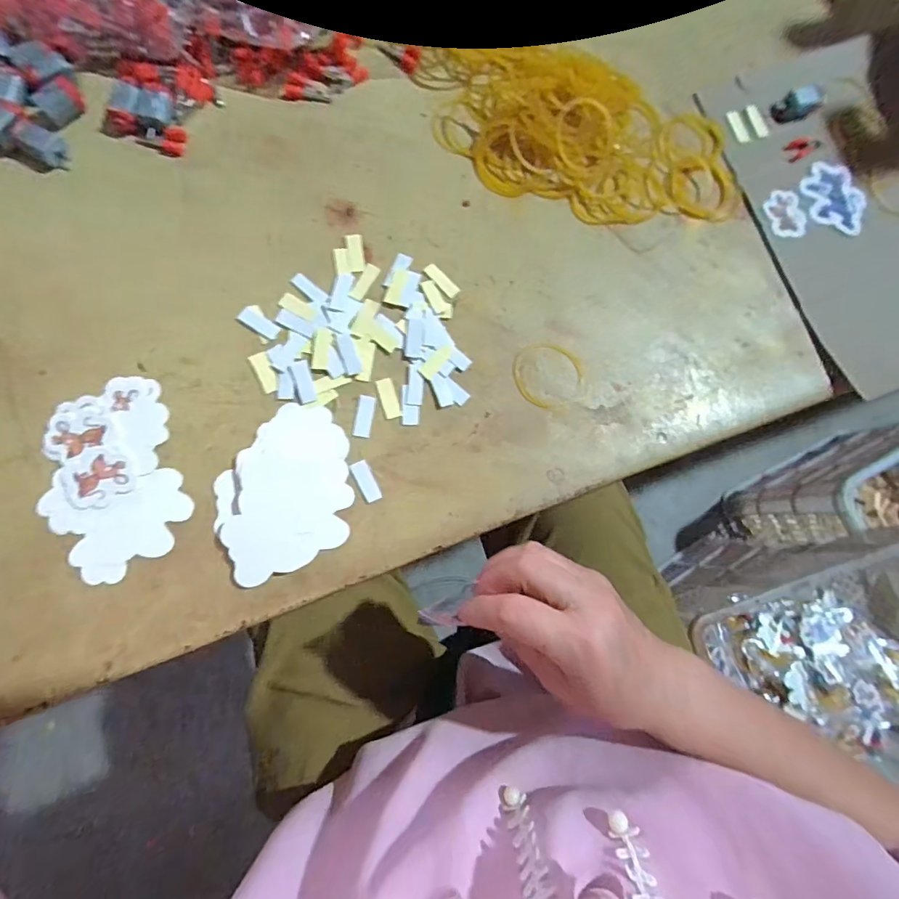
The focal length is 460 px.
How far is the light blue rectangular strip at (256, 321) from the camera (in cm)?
31.5
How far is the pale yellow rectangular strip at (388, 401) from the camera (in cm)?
31.7
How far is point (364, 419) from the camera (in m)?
0.311
